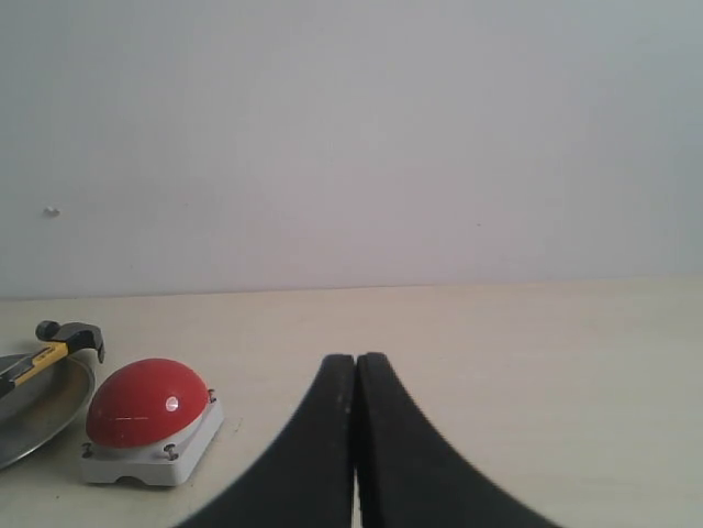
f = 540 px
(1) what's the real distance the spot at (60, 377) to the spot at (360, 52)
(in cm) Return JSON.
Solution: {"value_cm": 45}
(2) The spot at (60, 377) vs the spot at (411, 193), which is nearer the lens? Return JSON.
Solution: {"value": "spot at (60, 377)"}
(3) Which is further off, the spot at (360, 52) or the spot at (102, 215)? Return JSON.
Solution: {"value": "spot at (102, 215)"}
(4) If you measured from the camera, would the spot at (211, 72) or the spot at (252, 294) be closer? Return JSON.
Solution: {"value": "spot at (211, 72)"}
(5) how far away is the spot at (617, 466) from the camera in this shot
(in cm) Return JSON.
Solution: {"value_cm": 39}
